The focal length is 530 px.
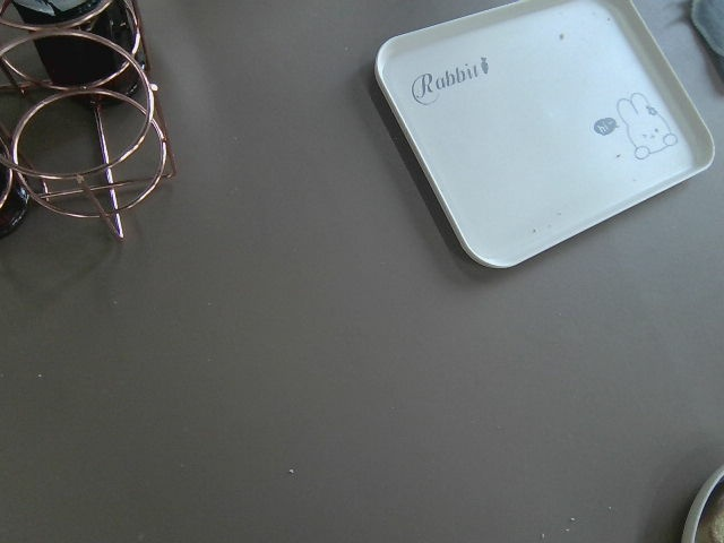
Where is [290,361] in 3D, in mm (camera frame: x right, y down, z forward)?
(-52, 62, 378)

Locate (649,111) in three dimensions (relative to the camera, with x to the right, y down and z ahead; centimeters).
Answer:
(28.6, -16.3, 52.3)

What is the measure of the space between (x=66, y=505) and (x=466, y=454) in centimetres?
27.1

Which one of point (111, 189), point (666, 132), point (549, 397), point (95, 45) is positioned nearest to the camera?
point (95, 45)

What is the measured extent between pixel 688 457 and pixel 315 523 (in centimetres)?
31.9

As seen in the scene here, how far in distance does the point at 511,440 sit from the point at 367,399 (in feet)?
0.393

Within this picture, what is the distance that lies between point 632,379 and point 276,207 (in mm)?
330

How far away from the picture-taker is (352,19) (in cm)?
46.2

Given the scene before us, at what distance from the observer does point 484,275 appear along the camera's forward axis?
1.427 feet

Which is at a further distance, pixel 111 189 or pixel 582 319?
pixel 582 319

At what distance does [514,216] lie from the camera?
454mm

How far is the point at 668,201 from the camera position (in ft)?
1.650

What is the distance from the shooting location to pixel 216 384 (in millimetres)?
362

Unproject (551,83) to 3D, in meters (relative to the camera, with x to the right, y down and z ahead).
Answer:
(0.180, -0.182, 0.500)

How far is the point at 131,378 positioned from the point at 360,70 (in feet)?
0.999

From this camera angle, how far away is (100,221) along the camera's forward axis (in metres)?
0.369

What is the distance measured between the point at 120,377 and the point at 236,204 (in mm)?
146

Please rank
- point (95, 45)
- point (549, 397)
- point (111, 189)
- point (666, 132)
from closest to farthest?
point (95, 45), point (111, 189), point (549, 397), point (666, 132)

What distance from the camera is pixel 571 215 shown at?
1.538 ft

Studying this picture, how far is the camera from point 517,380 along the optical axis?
1.378ft

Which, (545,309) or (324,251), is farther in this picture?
(545,309)

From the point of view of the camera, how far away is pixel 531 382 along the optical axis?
422 mm
